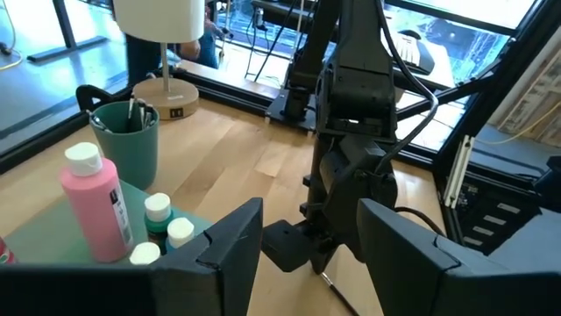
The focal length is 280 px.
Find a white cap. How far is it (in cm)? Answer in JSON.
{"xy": [82, 154], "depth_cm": 26.9}
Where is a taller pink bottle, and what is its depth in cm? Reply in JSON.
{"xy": [88, 175], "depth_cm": 27.9}
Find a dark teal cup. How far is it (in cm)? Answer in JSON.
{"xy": [129, 148], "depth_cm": 38.5}
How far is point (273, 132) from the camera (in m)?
0.659
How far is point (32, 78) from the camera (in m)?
2.116
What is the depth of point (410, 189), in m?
0.597
